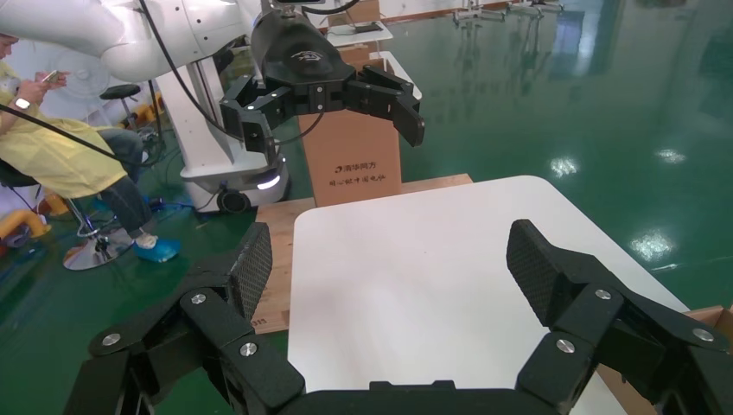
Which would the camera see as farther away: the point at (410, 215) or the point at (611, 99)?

point at (611, 99)

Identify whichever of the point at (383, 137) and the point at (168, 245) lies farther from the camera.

point at (168, 245)

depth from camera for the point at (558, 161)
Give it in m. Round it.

2.0

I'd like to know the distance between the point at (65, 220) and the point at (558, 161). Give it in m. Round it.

2.9

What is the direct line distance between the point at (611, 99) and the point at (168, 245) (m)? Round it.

2.9

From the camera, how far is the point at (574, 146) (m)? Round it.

2.1

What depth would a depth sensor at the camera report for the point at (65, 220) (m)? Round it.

2.3

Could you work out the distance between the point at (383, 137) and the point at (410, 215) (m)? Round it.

0.7

